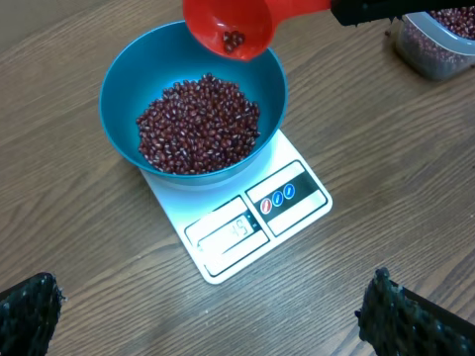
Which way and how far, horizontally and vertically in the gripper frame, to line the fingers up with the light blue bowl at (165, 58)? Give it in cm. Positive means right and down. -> -5.3, -3.7
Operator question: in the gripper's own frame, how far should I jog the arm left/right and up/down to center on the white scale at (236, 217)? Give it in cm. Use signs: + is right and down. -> 2.1, 10.5
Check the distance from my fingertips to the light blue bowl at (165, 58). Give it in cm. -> 29.6
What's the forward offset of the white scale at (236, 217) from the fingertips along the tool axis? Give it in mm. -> 204
